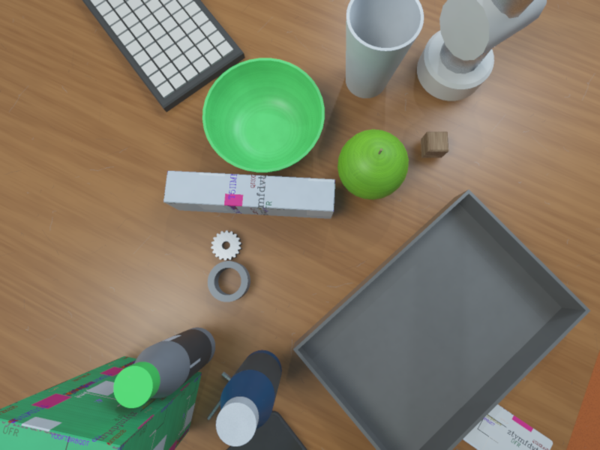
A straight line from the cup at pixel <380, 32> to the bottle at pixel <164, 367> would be 0.427 m long.
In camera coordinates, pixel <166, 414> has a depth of 0.294 m.
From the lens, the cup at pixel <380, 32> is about 0.398 m away.
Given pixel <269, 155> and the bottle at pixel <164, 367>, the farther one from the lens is pixel <269, 155>.
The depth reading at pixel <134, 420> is 0.253 m.
